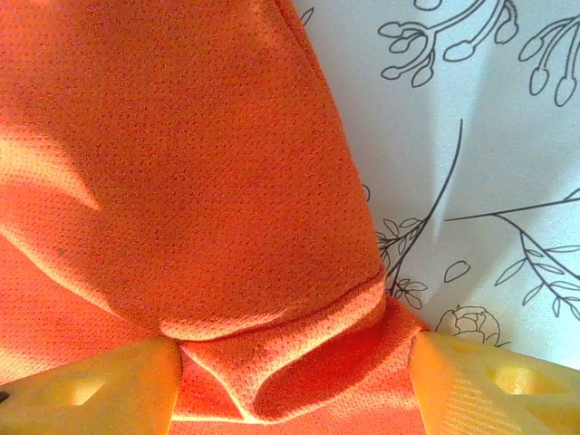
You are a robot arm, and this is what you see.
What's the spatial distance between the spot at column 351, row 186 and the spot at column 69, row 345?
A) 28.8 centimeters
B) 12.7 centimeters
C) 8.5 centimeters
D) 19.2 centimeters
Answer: C)
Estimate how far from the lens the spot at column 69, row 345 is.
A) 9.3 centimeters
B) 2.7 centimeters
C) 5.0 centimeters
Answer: A)
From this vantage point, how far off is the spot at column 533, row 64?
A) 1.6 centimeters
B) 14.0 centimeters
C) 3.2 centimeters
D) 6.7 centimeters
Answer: D)
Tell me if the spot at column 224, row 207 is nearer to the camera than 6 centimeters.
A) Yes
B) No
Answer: B)
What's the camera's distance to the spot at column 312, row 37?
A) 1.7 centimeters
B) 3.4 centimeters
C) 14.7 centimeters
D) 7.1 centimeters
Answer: D)
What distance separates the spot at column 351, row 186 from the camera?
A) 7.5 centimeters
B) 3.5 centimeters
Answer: A)
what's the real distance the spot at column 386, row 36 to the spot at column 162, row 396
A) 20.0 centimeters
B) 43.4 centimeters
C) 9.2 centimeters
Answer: C)
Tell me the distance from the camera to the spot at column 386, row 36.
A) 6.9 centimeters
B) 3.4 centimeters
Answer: A)
